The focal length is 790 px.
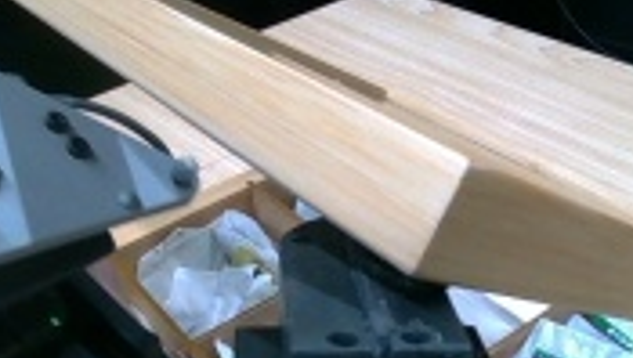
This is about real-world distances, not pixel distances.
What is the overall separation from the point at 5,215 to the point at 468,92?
0.449 m

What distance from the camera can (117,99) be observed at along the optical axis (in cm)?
60.2

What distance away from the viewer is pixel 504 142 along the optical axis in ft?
1.612

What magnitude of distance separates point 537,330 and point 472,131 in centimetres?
26.6

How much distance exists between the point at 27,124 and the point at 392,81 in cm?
44.4

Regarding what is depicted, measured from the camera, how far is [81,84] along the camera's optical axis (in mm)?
1158

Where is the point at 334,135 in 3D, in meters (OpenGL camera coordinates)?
(0.002, 0.004, -0.075)

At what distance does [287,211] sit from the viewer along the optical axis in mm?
328

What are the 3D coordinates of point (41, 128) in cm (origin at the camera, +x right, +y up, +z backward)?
(-5.3, 1.0, -14.9)

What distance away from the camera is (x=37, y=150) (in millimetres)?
145

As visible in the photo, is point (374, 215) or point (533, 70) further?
point (533, 70)

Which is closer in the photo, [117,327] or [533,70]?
[117,327]

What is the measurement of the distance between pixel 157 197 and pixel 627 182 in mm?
353

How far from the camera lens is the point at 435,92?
55.3 centimetres

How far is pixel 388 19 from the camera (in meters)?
0.671

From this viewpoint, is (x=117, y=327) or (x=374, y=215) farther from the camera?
(x=117, y=327)

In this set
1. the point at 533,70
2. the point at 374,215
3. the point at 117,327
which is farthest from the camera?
the point at 533,70

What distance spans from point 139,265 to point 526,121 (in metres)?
0.292

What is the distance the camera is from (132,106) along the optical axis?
0.585 meters

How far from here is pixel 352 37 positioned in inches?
25.40

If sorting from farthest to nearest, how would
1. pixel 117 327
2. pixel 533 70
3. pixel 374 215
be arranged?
pixel 533 70 → pixel 117 327 → pixel 374 215

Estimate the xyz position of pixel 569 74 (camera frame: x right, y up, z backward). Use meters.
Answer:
(0.175, 0.072, -0.558)
